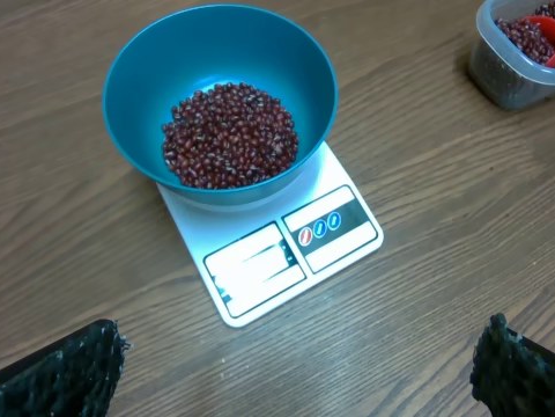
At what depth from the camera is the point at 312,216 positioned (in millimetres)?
323

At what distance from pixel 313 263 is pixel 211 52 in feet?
0.670

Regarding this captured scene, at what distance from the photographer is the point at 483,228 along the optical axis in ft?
1.109

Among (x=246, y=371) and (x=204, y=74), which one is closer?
(x=246, y=371)

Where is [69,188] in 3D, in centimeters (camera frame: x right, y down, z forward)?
(-19.0, -1.9, 35.9)

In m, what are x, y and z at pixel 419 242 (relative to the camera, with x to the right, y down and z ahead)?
(0.129, 0.031, 0.333)

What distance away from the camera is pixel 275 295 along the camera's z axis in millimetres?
303

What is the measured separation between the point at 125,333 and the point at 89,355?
0.804ft

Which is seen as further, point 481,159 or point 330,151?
point 481,159

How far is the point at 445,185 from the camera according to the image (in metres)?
0.356

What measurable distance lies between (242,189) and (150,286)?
0.447ft

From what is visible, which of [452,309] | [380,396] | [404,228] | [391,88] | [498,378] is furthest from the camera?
[391,88]

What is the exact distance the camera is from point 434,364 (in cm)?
29.4

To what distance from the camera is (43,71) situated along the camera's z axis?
41.4 cm

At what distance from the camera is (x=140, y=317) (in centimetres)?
31.2

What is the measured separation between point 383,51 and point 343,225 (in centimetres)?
22.9

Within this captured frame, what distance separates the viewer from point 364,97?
397mm
